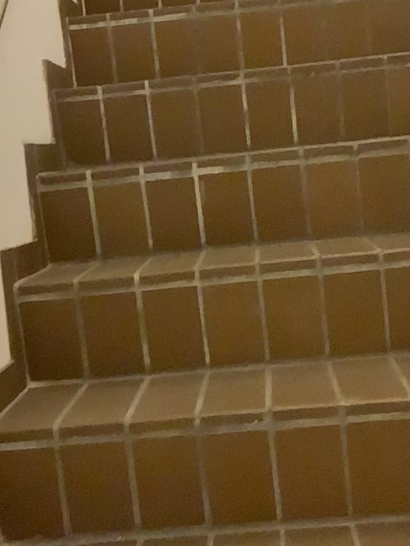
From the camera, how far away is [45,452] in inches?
62.1

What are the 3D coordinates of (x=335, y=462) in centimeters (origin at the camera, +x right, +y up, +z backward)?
(19, -27, -154)

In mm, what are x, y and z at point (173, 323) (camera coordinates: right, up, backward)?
(-55, -88, -1829)

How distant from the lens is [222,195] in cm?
209

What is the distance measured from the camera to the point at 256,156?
2137 mm

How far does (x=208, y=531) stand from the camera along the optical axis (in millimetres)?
1547

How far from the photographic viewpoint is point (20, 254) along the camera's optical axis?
1895mm

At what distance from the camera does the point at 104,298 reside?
6.04 ft

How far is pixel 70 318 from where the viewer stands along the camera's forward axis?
1.83m

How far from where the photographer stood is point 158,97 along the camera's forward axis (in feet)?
7.73

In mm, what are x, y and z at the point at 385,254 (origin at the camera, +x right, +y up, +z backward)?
(310, 31, -1802)

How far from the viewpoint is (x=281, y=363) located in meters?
1.77
